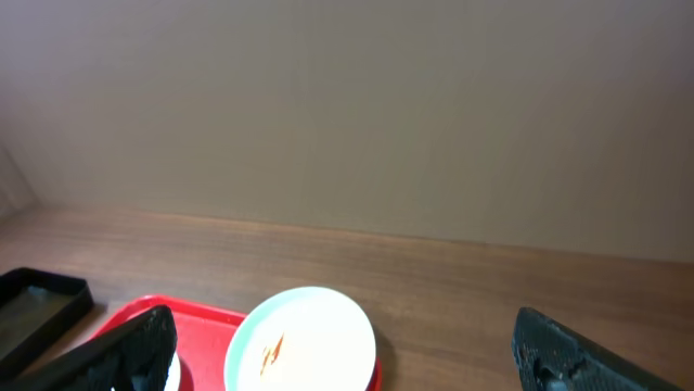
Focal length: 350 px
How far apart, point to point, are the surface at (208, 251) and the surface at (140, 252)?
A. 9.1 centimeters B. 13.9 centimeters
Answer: B. 13.9 centimeters
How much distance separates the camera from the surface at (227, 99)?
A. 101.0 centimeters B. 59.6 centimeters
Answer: B. 59.6 centimeters
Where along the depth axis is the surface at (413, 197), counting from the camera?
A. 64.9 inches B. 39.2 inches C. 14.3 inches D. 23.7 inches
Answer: D. 23.7 inches
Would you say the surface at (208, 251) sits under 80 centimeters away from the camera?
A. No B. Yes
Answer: B. Yes
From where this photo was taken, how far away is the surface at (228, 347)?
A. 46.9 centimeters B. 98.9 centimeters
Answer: A. 46.9 centimeters
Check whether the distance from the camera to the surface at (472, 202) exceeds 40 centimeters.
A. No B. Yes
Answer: B. Yes
